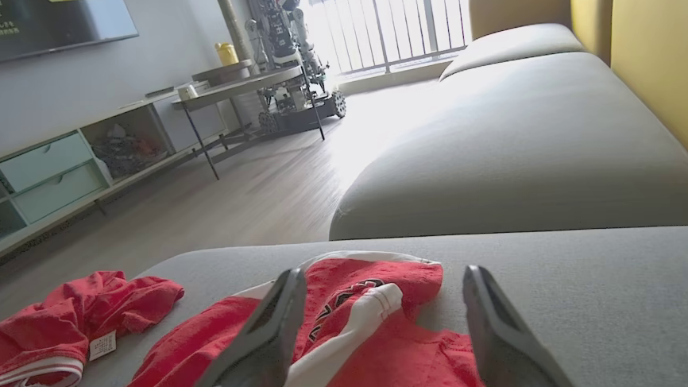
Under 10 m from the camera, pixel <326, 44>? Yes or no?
yes
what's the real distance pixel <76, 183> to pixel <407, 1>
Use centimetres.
approx. 309.6 cm
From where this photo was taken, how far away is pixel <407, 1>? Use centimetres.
approx. 379.8 cm
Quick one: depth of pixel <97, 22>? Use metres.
approx. 2.615 m
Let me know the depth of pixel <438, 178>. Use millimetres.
approx. 617 mm
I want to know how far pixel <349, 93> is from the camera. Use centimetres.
approx. 414.2 cm
